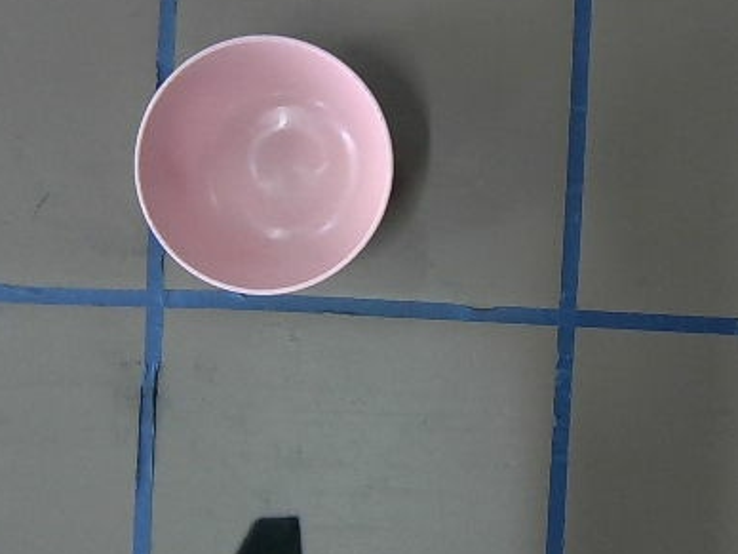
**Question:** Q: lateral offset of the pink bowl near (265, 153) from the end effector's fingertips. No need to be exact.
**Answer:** 6 in left, roughly.

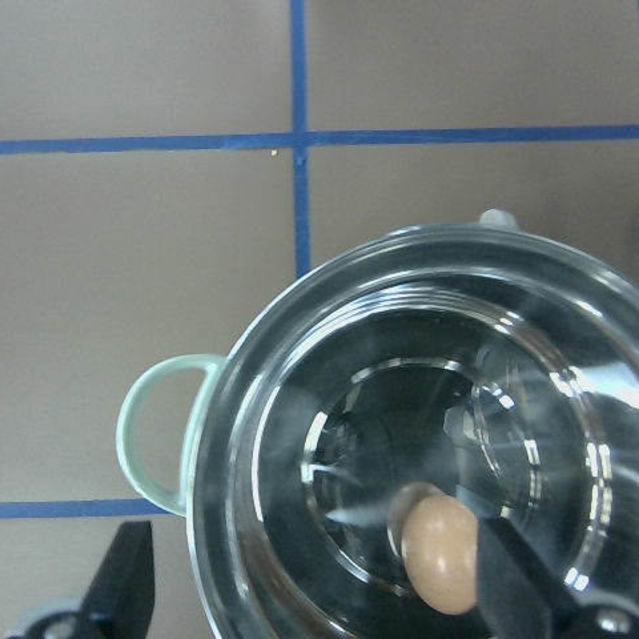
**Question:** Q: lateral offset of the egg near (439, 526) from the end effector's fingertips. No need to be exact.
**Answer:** 3 in right, roughly.

